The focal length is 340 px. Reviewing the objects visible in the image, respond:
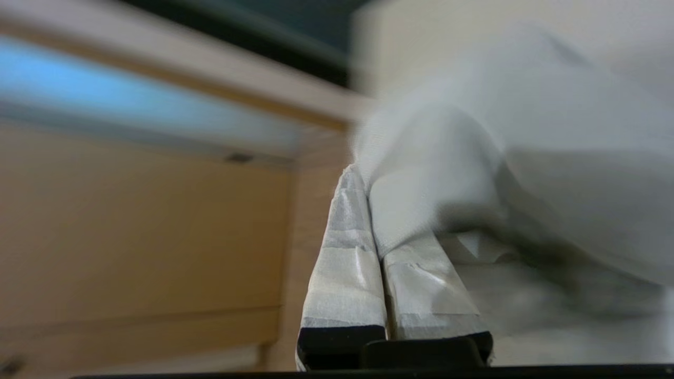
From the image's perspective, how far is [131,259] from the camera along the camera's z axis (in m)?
1.362

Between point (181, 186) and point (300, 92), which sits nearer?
point (300, 92)

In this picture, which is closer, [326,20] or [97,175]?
[326,20]

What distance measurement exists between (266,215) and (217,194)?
0.827 feet

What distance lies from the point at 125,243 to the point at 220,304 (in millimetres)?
459

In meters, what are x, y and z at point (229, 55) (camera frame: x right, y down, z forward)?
(-0.168, -0.212, 0.526)

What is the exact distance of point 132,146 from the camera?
1.415 meters

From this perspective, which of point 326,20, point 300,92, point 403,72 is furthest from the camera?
point 300,92

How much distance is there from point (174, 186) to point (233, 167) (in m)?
0.277

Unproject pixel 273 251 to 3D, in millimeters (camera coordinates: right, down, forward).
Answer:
(-315, 282, 1666)

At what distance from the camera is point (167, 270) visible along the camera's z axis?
142.8 centimetres

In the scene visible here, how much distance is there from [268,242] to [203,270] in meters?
0.316

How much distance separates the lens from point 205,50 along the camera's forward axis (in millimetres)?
509

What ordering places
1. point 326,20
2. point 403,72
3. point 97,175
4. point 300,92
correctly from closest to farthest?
1. point 403,72
2. point 326,20
3. point 300,92
4. point 97,175

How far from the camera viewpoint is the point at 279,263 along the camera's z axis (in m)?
1.670

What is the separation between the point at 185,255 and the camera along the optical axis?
1.469 meters

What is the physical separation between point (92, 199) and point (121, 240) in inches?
7.48

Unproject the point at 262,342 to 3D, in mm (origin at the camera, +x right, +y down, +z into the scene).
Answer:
(-348, 683, 1564)

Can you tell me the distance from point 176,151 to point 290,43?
1131mm

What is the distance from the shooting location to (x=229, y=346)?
1.501 m

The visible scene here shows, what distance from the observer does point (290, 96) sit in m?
0.733

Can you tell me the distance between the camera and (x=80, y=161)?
4.134ft

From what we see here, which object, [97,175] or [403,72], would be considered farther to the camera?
[97,175]
